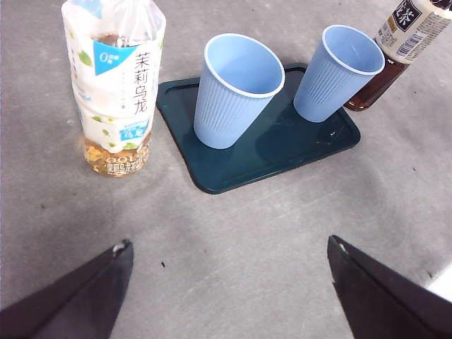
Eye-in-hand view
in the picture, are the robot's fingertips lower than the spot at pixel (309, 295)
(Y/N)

N.

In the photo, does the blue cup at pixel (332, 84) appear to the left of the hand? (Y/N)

N.

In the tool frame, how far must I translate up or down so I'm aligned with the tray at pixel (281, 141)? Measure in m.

Down 0.041 meters.

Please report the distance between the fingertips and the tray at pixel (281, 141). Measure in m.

0.310 meters.

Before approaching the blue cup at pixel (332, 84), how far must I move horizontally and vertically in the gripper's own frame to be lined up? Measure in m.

Right 0.121 meters, then up 0.032 meters.

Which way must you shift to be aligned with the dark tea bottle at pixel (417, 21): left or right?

Right.

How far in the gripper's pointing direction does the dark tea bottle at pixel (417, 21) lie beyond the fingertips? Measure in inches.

12.0 inches.

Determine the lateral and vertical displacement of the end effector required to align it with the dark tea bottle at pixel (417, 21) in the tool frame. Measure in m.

Right 0.215 meters, then up 0.102 meters.

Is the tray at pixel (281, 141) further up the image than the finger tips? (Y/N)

Y.

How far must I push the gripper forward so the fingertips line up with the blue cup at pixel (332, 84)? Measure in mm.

297 millimeters.

